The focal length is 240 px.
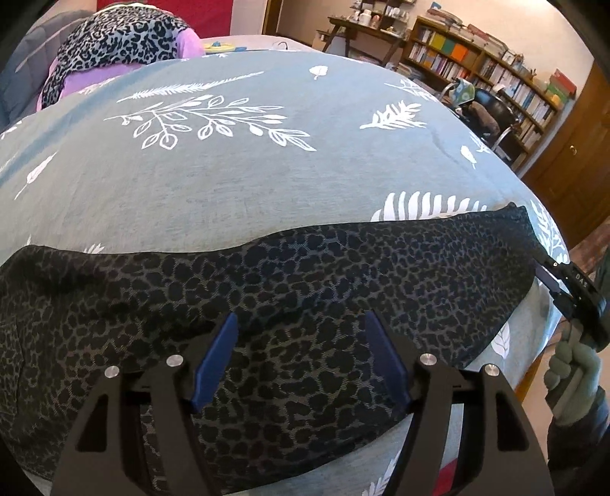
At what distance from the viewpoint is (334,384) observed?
12.3 cm

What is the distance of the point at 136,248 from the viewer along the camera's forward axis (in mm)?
162

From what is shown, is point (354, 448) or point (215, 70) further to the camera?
point (215, 70)

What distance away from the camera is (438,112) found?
19.77 inches

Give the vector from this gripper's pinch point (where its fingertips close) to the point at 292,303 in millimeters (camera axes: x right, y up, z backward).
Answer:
(-5, 2, -15)

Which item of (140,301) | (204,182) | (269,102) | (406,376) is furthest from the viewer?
(269,102)

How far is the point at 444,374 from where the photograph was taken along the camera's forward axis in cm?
6.3

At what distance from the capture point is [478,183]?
0.341m

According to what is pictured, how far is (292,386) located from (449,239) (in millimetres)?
206

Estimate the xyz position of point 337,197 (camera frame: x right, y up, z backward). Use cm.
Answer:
(3.8, 5.7, -23.8)

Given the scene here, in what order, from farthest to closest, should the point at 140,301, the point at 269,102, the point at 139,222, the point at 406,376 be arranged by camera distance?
1. the point at 269,102
2. the point at 139,222
3. the point at 140,301
4. the point at 406,376

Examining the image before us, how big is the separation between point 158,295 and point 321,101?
1.342 feet

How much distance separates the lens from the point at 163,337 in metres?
0.116

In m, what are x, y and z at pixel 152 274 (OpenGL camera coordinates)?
(-0.095, -0.014, -0.128)

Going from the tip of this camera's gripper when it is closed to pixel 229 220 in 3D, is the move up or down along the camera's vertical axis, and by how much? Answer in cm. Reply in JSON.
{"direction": "up", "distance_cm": 6.2}

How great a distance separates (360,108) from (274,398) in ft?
1.534

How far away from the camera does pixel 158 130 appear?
0.823 ft

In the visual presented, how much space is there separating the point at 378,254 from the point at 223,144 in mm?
216

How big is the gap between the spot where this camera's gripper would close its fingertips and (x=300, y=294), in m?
0.020

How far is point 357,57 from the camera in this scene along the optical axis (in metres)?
2.218

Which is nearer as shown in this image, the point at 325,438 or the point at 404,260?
the point at 325,438

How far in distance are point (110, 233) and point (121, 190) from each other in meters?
0.057

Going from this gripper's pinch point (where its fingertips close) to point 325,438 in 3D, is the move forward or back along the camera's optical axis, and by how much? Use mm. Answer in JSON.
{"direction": "back", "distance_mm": 32}

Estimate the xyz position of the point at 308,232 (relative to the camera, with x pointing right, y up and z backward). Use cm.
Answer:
(0.5, 1.5, -17.8)

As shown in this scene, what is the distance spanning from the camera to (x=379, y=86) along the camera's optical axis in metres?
0.484

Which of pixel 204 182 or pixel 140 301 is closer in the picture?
pixel 140 301

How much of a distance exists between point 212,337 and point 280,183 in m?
0.178
